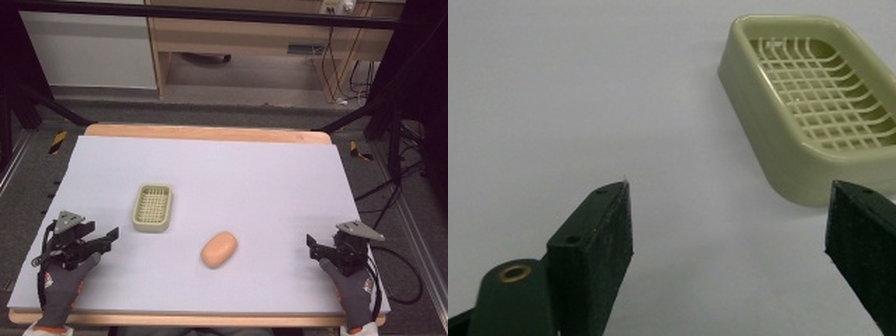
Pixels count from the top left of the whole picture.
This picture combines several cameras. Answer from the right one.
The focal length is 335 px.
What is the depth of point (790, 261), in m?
0.147
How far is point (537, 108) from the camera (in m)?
0.180
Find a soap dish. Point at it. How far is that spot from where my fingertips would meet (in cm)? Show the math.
Where the fingertips would meet: pixel (724, 207), depth: about 11.4 cm
Soap dish: pixel (832, 108), depth: about 19.1 cm
Forward = object depth - fingertip depth = 19.1 - 11.4 = 7.7 cm
Right of the fingertips: about 6.8 cm
Down from the fingertips: about -5.1 cm
Total distance = sqrt(forward^2 + right^2 + down^2) = sqrt(7.7^2 + 6.8^2 + (-5.1)^2) = 11.5 cm
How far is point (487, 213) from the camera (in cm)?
14.1
